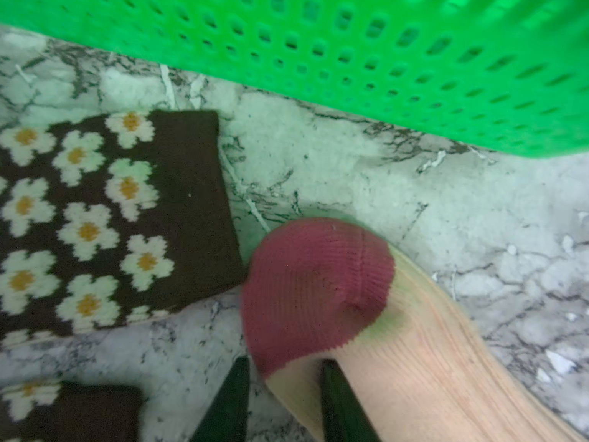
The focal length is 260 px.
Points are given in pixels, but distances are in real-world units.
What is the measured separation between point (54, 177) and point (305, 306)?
10.1 cm

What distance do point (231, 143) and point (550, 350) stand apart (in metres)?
0.15

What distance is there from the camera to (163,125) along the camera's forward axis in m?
0.10

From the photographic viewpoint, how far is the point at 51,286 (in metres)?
0.08

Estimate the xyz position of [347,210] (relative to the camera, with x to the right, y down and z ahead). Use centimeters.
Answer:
(2.2, -0.4, 10.7)

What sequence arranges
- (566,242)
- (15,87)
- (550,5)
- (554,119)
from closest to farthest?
(550,5), (554,119), (15,87), (566,242)

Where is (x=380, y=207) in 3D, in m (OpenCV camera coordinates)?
(0.036, -0.005, 0.109)

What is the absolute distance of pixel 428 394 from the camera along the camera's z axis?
0.09m

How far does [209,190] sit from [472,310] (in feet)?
0.38

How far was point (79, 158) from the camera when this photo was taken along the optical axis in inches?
3.60

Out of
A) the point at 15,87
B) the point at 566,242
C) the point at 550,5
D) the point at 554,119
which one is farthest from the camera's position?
the point at 566,242

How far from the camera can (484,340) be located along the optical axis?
0.11 m

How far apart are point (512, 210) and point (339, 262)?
0.280ft

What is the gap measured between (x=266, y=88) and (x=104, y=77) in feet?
0.22

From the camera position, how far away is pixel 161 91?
0.344 feet

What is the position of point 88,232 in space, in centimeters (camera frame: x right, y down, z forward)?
(-7.5, 0.4, 8.9)

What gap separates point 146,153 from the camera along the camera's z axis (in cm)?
9.5

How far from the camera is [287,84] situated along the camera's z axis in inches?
3.66

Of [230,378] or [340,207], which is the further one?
[340,207]

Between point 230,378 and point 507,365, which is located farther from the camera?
point 507,365

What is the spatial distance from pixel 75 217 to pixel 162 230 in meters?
0.03

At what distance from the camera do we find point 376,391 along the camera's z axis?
0.295 feet

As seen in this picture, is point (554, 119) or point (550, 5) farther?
point (554, 119)
